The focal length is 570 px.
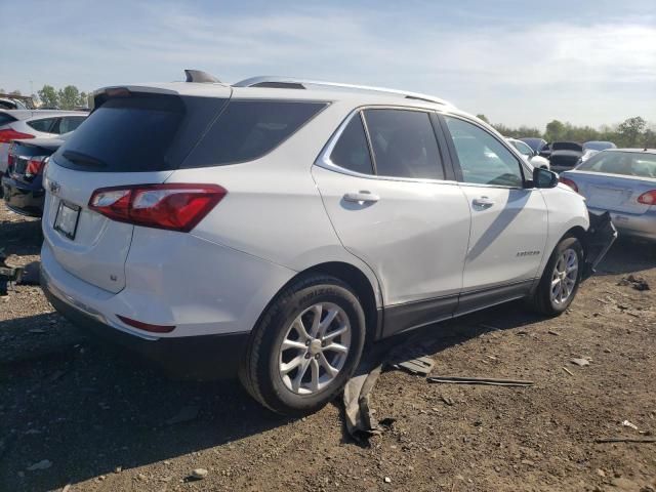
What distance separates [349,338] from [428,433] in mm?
696

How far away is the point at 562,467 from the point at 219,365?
1846 mm

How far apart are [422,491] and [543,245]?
2.80 meters

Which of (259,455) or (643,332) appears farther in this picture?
(643,332)

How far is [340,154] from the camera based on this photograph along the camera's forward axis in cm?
332

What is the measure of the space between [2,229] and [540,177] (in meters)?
6.87

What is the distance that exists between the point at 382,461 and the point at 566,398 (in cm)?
150

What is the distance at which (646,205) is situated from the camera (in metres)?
7.49

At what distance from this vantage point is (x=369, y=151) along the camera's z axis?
348 cm

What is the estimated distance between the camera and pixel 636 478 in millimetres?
2893

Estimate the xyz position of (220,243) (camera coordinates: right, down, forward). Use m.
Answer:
(-0.51, -0.01, 2.71)

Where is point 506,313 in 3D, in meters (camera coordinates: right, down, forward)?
(1.70, 0.64, 5.39)

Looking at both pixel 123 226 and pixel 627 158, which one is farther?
pixel 627 158

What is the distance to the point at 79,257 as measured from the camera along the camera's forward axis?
2.97m

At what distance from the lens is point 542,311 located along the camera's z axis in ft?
17.1

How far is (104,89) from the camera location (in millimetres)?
3350

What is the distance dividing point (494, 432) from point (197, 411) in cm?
173

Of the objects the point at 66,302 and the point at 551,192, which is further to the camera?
the point at 551,192

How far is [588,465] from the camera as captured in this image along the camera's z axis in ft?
9.77

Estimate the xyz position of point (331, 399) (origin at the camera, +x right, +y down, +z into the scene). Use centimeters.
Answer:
(2, 93, 345)

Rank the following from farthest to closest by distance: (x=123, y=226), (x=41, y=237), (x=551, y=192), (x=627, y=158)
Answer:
1. (x=627, y=158)
2. (x=41, y=237)
3. (x=551, y=192)
4. (x=123, y=226)

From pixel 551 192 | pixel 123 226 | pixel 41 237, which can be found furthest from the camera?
pixel 41 237

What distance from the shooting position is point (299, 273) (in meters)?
3.01
